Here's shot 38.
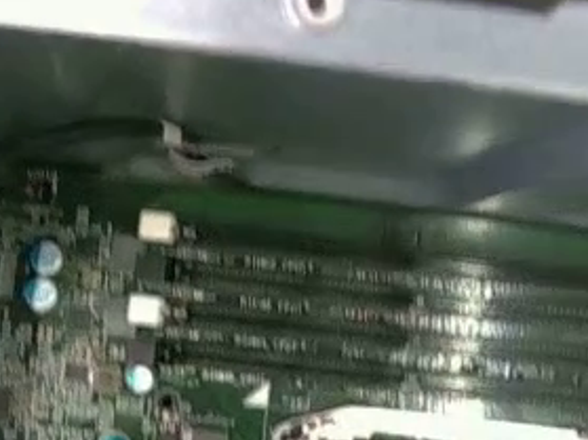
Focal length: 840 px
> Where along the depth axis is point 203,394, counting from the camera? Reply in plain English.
21.7 cm.
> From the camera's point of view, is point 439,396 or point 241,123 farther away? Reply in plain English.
Point 439,396, it's more distant.
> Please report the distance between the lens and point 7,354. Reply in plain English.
20.8 cm, roughly.
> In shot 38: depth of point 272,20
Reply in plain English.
Looks like 7.1 cm.
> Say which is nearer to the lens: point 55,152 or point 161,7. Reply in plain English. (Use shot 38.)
Point 161,7, by the look of it.
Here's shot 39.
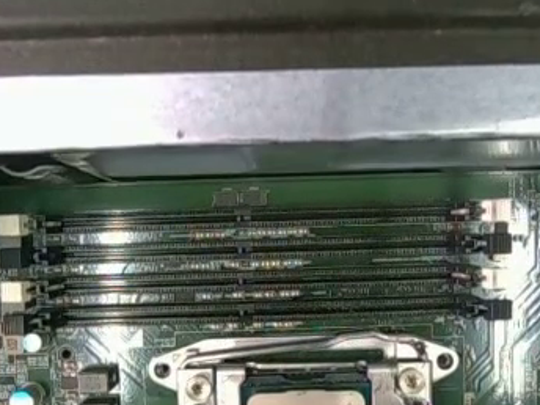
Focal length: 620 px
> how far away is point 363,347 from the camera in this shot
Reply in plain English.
Approximately 20.4 cm.
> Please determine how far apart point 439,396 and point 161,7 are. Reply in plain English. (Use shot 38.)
About 17.8 cm, straight-line.
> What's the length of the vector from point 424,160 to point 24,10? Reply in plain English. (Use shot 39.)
It comes to 15.9 cm.
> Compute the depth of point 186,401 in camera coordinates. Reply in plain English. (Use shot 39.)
20.2 cm from the camera.
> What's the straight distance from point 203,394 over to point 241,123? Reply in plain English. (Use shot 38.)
~8.0 cm
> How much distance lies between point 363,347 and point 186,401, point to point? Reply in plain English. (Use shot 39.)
approx 6.1 cm
